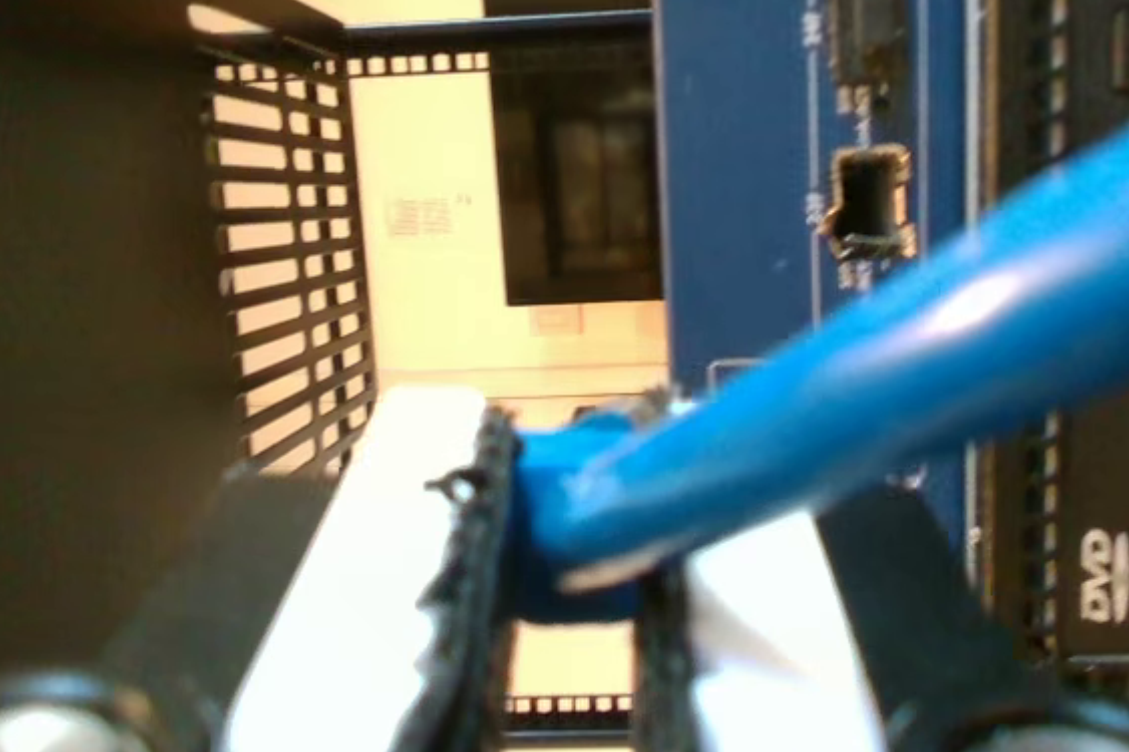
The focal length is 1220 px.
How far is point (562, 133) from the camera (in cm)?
251.4
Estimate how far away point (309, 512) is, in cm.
8.9
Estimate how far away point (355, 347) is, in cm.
55.5
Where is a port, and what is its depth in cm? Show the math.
Pixel: (865, 223)
Edges: (862, 148), (870, 260)
Size in the image = sqrt((870 - 862)**2 + (260 - 148)**2) = 112 px
Real size ~ 1.6 cm
Distance from the camera = focal length * real size / size in the image = 1220 * 1.6 / 112 = 17.4 cm
